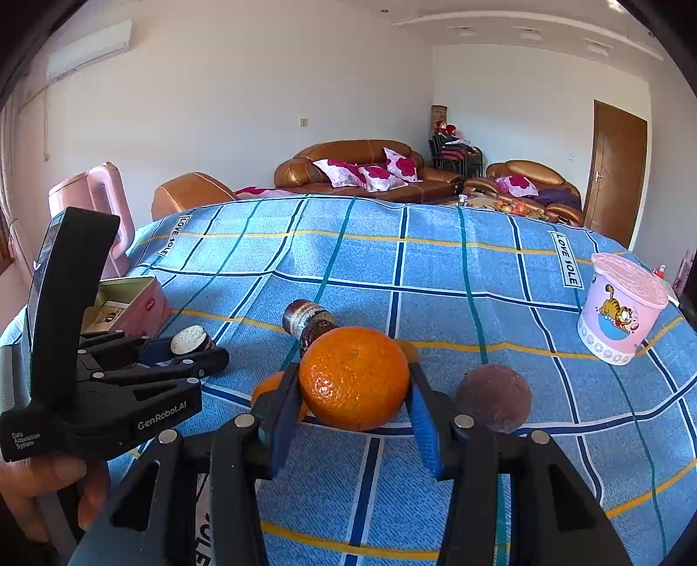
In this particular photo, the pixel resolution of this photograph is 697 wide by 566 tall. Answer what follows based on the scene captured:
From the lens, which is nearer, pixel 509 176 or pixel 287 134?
pixel 287 134

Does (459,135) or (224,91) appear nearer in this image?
(224,91)

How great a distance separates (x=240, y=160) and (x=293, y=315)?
7.947 ft

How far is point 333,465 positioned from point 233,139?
8.358ft

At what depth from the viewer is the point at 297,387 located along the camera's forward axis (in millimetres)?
104

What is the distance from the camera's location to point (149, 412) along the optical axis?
0.082 meters

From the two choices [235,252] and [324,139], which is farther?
[324,139]

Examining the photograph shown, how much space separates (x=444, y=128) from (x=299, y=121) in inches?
86.22

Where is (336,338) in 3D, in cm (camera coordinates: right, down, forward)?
(-0.6, 1.6, 11.2)

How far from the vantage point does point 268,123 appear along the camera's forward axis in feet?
6.695

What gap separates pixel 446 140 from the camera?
3.138 m

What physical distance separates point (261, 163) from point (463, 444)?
265.6 centimetres

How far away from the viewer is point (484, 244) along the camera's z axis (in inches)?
11.78

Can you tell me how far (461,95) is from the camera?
296.3 centimetres

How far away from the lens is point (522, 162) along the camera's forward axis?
267.4 cm

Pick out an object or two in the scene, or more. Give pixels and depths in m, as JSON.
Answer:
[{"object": "orange", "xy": [354, 377], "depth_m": 0.098}, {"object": "bench", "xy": [436, 283], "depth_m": 0.280}]

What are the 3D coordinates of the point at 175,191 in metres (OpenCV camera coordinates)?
(-0.836, -0.515, 0.997)

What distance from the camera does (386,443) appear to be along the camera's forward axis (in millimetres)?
144
